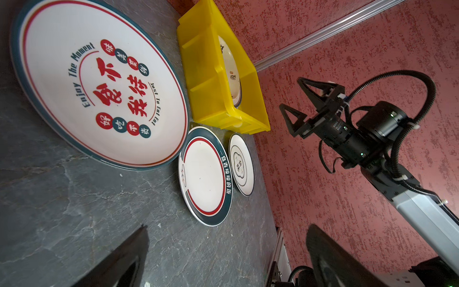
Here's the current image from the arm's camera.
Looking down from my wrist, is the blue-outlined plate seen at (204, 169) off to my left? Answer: yes
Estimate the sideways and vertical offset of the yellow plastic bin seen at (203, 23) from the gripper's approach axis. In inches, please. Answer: Move the gripper 1.8 in left and 5.6 in up.
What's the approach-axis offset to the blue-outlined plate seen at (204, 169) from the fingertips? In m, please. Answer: About 0.213 m along the axis.
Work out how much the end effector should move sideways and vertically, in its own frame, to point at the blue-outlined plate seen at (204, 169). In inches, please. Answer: Shift 1.7 in left and 4.3 in down.
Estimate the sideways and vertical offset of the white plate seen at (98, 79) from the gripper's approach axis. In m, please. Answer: In the gripper frame, pointing the fingers straight at the white plate seen at (98, 79) calls for a shift of 0.147 m left and 0.065 m up.
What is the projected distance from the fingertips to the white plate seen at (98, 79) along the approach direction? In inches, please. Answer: Looks like 5.4 in.
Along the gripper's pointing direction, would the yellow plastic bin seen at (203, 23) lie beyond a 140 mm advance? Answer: yes
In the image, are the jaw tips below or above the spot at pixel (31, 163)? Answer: The jaw tips appear below the spot at pixel (31, 163) in the image.
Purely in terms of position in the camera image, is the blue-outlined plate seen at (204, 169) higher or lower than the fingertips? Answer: In the camera image, the blue-outlined plate seen at (204, 169) appears higher than the fingertips.
